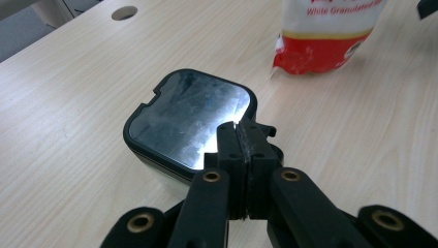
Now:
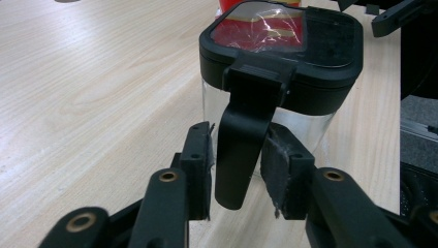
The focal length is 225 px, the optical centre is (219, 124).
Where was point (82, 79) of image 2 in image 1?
hidden
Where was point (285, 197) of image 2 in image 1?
on the gripper
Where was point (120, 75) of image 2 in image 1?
hidden
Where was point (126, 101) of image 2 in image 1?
hidden
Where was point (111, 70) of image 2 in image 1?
hidden
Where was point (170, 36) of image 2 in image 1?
[227, 62]
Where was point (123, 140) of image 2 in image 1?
hidden
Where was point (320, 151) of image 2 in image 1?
hidden
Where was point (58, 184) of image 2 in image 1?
hidden
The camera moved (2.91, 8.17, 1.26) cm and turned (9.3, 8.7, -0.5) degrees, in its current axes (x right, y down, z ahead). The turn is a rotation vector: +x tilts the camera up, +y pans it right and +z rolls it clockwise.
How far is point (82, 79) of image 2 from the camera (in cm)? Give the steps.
In image 1: hidden, so can't triangulate
Depth by eye ≈ 22.6 cm
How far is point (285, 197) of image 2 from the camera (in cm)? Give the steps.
In image 1: it moves with the camera, so can't triangulate
Depth by eye ≈ 7.5 cm
